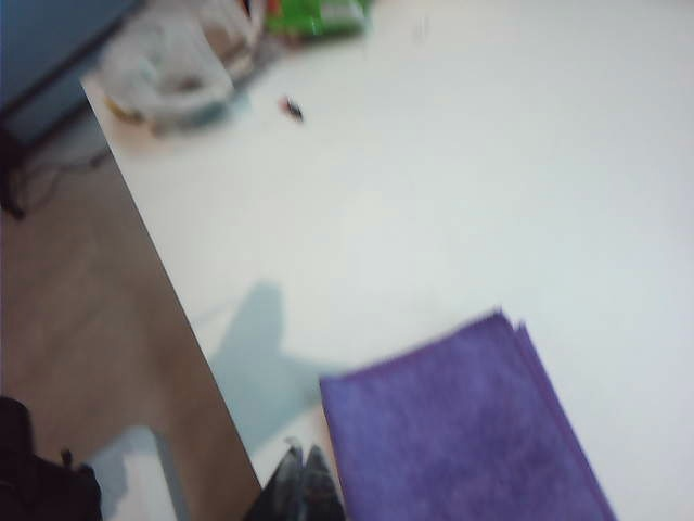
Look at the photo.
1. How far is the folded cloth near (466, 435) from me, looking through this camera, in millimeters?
Around 317 millimeters.
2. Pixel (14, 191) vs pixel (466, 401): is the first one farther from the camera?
Yes.
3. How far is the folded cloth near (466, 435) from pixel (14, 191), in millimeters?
Around 2916 millimeters.
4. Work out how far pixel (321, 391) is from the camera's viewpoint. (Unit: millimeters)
Around 353 millimeters.
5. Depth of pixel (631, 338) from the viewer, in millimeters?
Around 323 millimeters.
